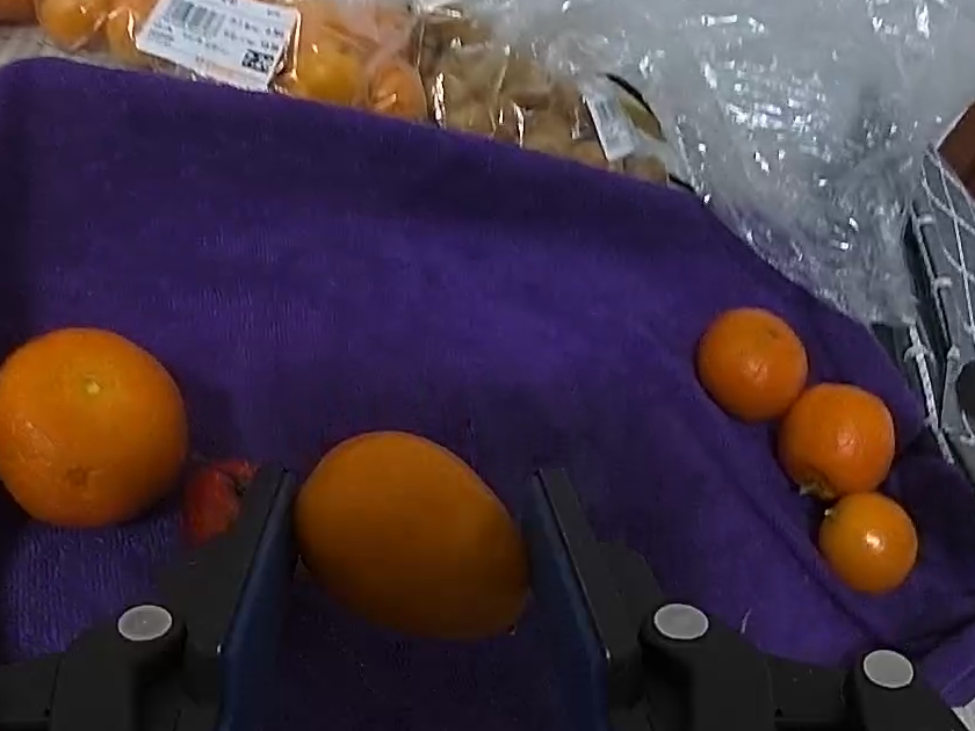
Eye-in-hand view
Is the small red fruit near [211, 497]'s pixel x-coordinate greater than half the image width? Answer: no
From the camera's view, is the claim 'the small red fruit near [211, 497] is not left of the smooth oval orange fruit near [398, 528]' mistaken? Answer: yes
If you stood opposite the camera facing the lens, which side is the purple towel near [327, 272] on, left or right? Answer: right
